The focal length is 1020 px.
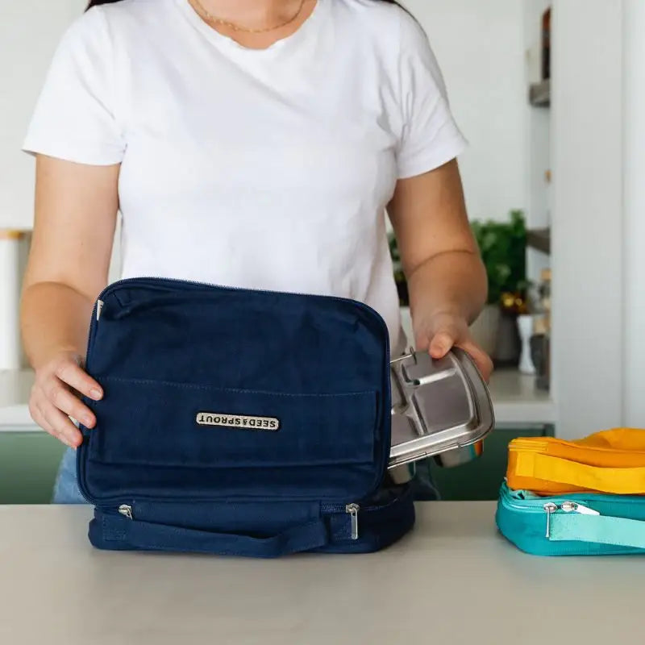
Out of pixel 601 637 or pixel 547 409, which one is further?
pixel 547 409

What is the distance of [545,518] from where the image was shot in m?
0.95

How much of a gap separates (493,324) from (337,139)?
160 cm

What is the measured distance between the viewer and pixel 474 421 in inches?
37.0

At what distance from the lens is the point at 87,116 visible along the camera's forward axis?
1.17 meters

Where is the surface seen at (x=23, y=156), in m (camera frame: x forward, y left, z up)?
(2.95, 0.86, 0.48)

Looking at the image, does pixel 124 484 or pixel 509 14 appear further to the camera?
pixel 509 14

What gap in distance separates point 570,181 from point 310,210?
3.70ft

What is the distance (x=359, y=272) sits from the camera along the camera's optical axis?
124 centimetres

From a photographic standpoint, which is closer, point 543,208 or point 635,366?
point 635,366

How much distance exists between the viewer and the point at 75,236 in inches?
46.3

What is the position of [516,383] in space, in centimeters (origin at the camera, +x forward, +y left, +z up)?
(252, -48, -15)

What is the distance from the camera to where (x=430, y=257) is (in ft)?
4.29

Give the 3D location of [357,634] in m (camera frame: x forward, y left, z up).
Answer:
(0.77, -0.03, -0.24)

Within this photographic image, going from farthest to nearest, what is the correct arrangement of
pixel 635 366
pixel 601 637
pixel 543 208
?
pixel 543 208 > pixel 635 366 > pixel 601 637

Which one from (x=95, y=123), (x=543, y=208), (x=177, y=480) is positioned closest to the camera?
(x=177, y=480)

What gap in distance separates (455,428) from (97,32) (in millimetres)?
638

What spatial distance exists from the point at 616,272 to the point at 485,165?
0.96 m

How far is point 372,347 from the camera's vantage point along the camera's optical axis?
94 cm

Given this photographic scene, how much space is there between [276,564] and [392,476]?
15 cm

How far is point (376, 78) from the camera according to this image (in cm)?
124

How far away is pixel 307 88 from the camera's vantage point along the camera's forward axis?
1221mm

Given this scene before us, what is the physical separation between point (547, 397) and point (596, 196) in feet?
1.51
